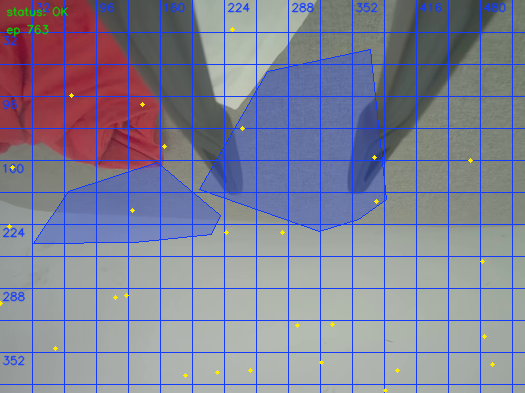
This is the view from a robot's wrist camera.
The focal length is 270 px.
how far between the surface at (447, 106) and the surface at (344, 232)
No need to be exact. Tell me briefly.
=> The distance is about 0.41 meters.
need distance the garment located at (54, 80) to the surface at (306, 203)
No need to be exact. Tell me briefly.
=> About 0.31 meters apart.
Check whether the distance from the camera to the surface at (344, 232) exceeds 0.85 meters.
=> no
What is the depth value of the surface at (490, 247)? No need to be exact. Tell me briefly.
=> Around 0.52 meters.
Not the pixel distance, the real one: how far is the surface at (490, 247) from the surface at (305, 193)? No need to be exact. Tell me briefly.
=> I get 0.47 meters.
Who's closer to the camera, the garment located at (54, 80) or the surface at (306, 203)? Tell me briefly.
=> That's the garment located at (54, 80).
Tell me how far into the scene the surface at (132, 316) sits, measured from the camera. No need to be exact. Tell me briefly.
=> 0.59 meters.
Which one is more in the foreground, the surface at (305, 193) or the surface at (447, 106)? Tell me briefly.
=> I'd say the surface at (447, 106).
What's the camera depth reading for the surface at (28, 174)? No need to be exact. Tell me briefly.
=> 0.44 meters.
